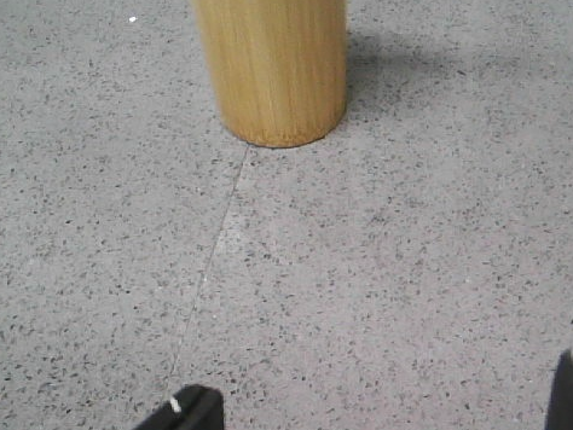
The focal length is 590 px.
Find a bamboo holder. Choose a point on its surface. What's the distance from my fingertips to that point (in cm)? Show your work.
Where the fingertips would meet: pixel (386, 423), depth ~ 11.7 cm
Bamboo holder: pixel (273, 38), depth ~ 29.2 cm
Forward = object depth - fingertip depth = 29.2 - 11.7 = 17.5 cm
Right of the fingertips ~ -5.0 cm
Down from the fingertips ~ -14.0 cm
Straight-line distance = sqrt(forward**2 + right**2 + down**2) = sqrt(17.5**2 + (-5.0)**2 + (-14.0)**2) = 23.0 cm
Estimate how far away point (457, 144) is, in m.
0.360
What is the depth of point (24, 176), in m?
0.340
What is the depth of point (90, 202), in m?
0.331
